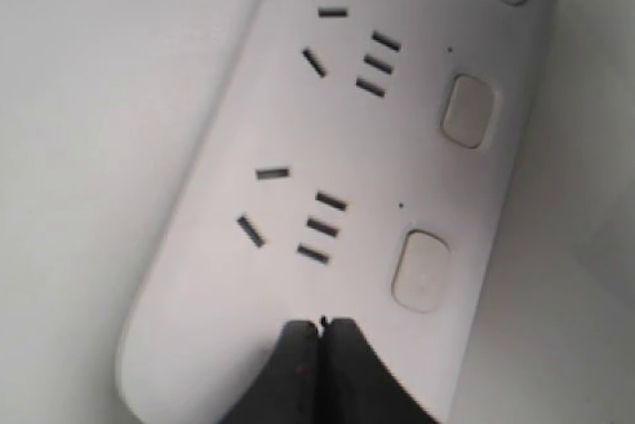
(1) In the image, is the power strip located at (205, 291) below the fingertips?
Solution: no
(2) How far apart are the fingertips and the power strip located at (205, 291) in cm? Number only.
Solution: 3.2
